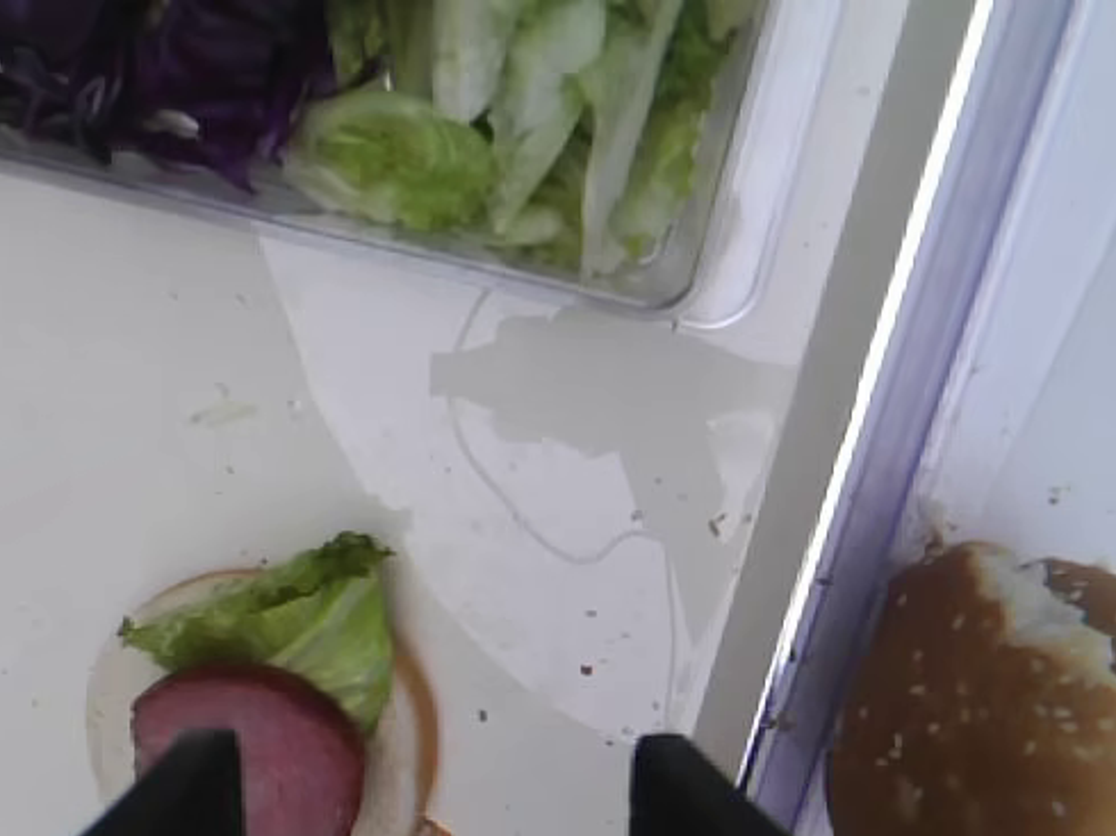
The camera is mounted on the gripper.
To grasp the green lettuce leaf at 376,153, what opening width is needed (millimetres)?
26 mm
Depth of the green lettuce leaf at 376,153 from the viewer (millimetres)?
234 mm
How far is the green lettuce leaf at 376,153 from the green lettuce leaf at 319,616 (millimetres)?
104 mm
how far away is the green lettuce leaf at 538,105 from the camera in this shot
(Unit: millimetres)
223 mm
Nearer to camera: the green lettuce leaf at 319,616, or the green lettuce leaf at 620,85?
The green lettuce leaf at 620,85
